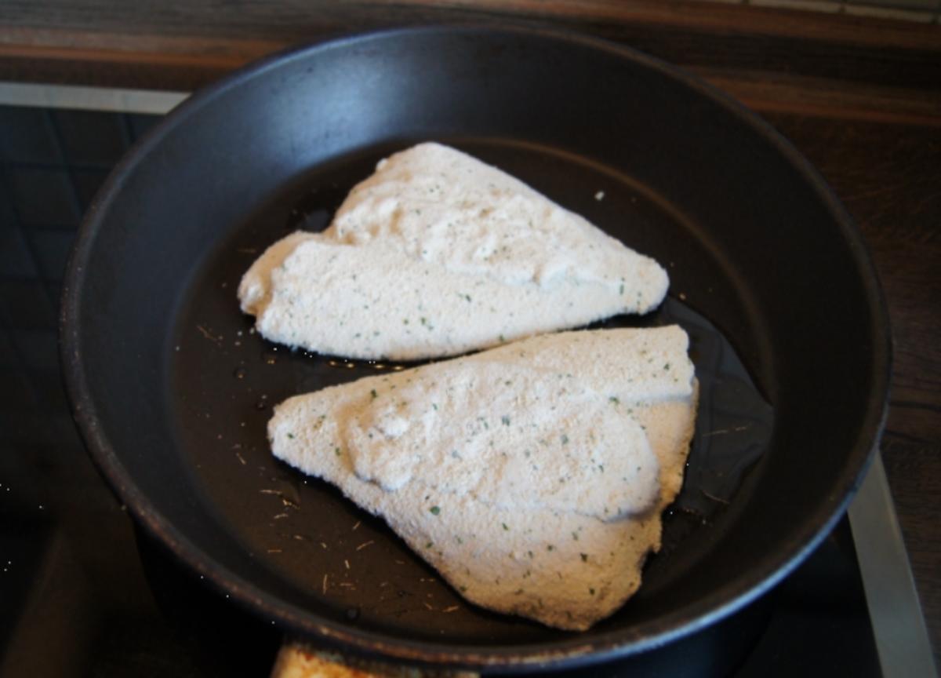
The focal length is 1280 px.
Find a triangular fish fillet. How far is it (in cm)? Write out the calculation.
Position in the image: (441, 267)
Edge pixels: (241, 278), (652, 260)
Apparent span = √((652 − 241)² + (278 − 260)²) = 411 px
Real span ≈ 14.9 cm
Depth = focal length × real span ÷ apparent span = 1280 × 14.9 ÷ 411 = 46.4 cm
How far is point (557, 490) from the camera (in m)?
0.403
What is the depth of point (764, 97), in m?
0.543
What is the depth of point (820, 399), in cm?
43.5
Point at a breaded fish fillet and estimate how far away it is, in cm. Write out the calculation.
Position in the image: (517, 461)
Edge pixels: (276, 453), (682, 469)
Apparent span = √((682 − 276)² + (469 − 453)²) = 406 px
Real span ≈ 13.1 cm
Depth = focal length × real span ÷ apparent span = 1280 × 13.1 ÷ 406 = 41.3 cm
